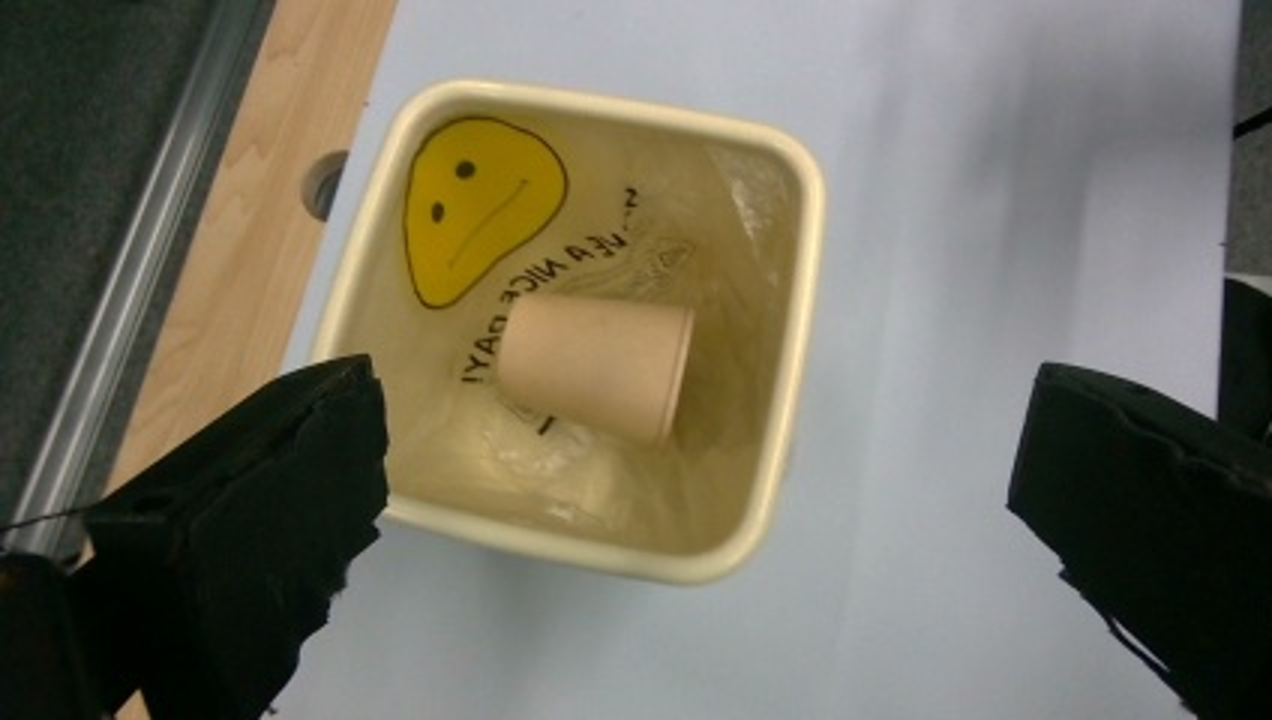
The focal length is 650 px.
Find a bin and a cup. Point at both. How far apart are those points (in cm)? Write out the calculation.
Bin: at (799, 283), depth ≈ 21.2 cm
Cup: at (595, 364), depth ≈ 28.5 cm
Offset in the image plane ≈ 7.6 cm
Depth offset = 28.5 - 21.2 = 7.3 cm
Straight-line distance = √(offset in the image plane² + depth offset²) = √(7.6² + 7.3²) = 10.5 cm
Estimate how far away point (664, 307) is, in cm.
29.9
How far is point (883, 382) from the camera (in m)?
0.35
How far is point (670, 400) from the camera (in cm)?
27.6
